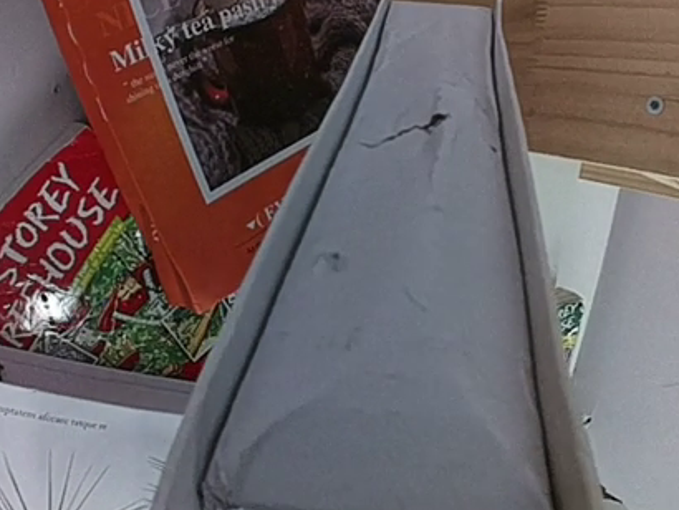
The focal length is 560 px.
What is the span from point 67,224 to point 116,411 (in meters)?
0.10

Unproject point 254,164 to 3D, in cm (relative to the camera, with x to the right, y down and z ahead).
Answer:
(-4.3, -4.5, 27.8)

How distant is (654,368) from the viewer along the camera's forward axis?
2.527 feet

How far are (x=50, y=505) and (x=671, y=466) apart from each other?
863 millimetres

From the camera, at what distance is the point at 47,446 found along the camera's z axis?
0.780 ft

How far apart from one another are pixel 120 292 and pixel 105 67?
0.12 metres

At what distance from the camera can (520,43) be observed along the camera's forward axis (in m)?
0.30

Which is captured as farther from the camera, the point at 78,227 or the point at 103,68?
the point at 78,227

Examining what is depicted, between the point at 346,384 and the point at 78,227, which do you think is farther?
the point at 78,227

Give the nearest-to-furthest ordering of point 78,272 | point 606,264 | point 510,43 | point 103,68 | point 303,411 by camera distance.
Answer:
point 303,411 → point 103,68 → point 78,272 → point 510,43 → point 606,264

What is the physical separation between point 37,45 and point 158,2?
75 mm

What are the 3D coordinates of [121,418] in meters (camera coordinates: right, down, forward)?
(-0.109, 0.082, 0.260)

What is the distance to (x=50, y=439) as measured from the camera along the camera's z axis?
0.24 meters

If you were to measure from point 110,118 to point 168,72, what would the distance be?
3.4 cm

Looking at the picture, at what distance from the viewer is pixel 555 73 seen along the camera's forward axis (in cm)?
28.9

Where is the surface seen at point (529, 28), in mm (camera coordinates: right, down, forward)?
(111, -132, 299)

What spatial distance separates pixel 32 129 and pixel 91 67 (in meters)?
0.07

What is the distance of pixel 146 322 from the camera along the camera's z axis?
0.999ft

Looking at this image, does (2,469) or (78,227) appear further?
(78,227)

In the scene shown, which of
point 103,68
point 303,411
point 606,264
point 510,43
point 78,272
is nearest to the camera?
point 303,411

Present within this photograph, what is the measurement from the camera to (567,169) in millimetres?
636

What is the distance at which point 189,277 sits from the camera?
0.895 ft

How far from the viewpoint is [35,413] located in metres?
0.23
